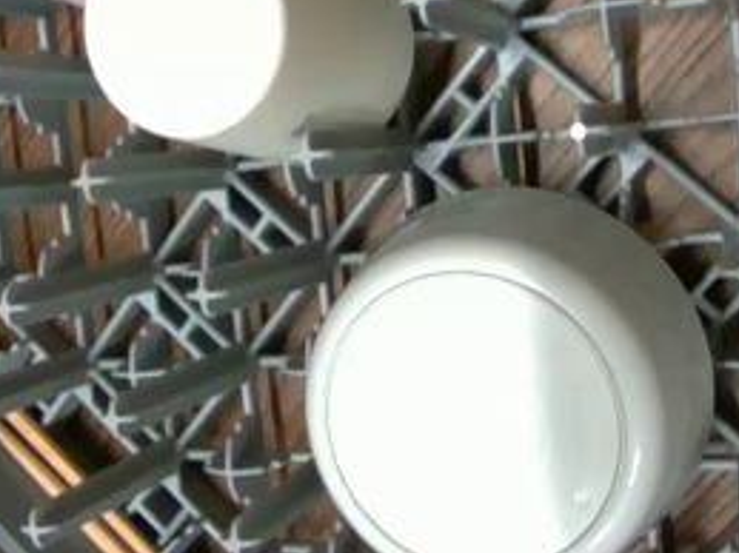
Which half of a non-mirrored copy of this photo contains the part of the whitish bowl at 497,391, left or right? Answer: Right
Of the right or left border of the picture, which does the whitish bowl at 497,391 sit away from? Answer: Left
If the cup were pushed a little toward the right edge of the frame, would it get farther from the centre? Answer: No
